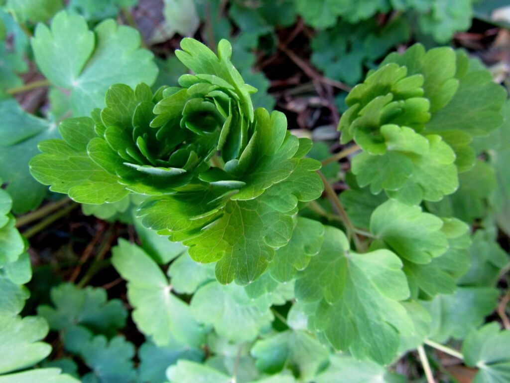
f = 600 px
**Question:** Could you estimate how far the rosette of leaves at pixel [191, 163] is from the camera in cm?
**Answer:** It's roughly 16.3 cm from the lens.

**Question:** I'm trying to figure out if the pale green leaf at pixel [154, 299] or the green leaf at pixel [225, 233] is closer to the camera. Which?
**Answer:** The green leaf is closer.

**Question:** Please compare the leaf stem at pixel [340, 212] and the surface at [284, 231] and say which is nearer to the camera.
**Answer:** Looks like the surface at [284, 231].

**Question:** How far from the camera would you say the surface at [4, 150] is in cm?
**Answer:** Maybe 20.5 cm.

